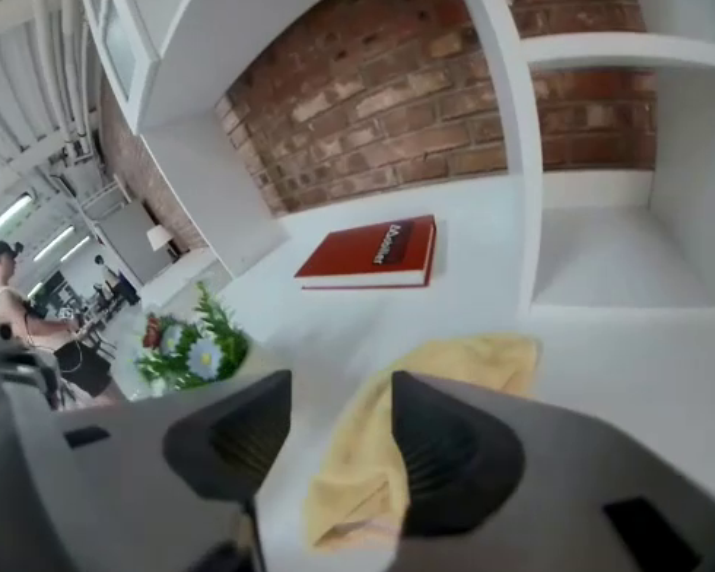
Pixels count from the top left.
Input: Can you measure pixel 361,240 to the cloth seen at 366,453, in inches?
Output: They're about 13.9 inches apart.
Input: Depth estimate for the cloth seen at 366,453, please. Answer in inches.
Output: 7.4 inches, roughly.
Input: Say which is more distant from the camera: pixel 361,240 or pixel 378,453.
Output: I think pixel 361,240.
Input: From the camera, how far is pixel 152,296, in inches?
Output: I'd estimate 42.0 inches.
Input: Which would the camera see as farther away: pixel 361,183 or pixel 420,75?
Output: Farther: pixel 361,183
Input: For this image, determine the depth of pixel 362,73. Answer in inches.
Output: Around 13.8 inches.
